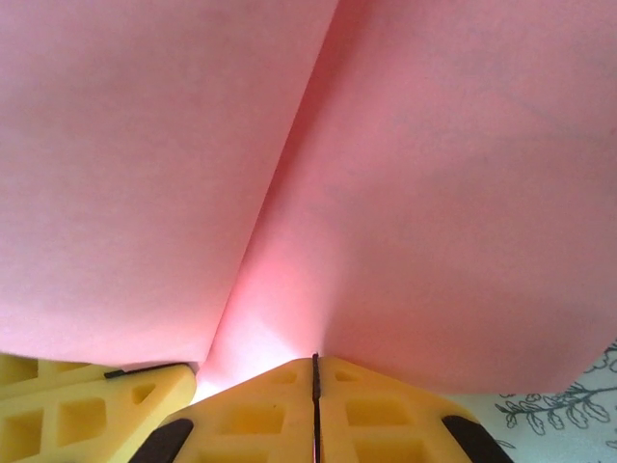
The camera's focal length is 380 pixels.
### Could you work out the distance between the point at (281,240) and the point at (471,45)? Report lengths in centimetres.
Looks like 5.6 centimetres.

### Estimate depth: the point at (65,308). Report lengths in centimetres.
Approximately 7.9 centimetres.

### More than 10 centimetres between the camera and the point at (410,161)? Write 1 for yes and 0 for no.
0

### Give the depth of the point at (471,45) relative to the camera. Report lengths in centimetres.
That's 5.6 centimetres.

### Are the camera and the point at (371,277) more than 4 centimetres apart? Write 1 for yes and 0 for no.
1

### distance camera the point at (421,374)
Report lengths in centimetres.
I'd say 8.3 centimetres.

### In this picture, how far from the camera is the point at (216,231)? Report lengths in centimetres.
8.9 centimetres, roughly.

